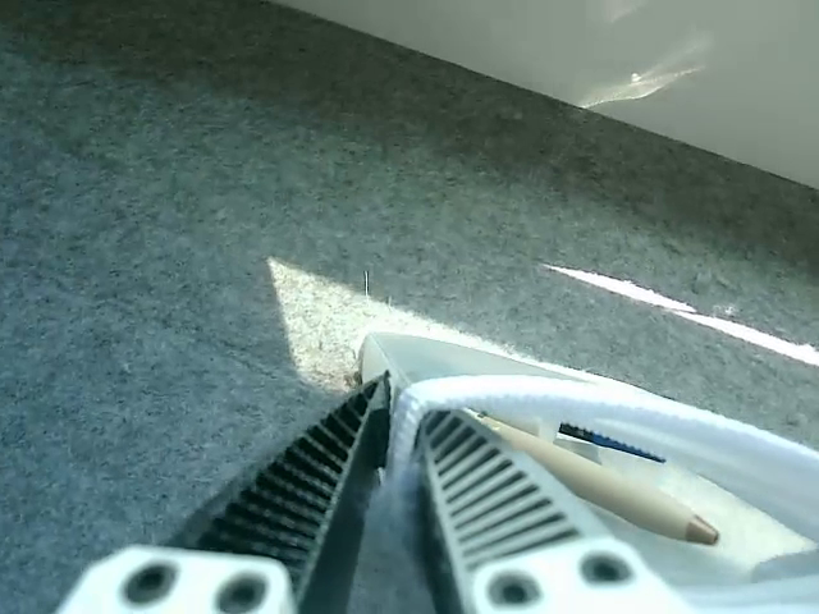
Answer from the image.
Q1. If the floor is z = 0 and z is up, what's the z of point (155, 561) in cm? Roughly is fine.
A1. 20 centimetres

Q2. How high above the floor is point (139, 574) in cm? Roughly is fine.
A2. 20 centimetres

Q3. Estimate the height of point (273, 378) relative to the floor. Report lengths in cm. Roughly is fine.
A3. 0 centimetres

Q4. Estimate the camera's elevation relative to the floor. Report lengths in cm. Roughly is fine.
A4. 28 centimetres

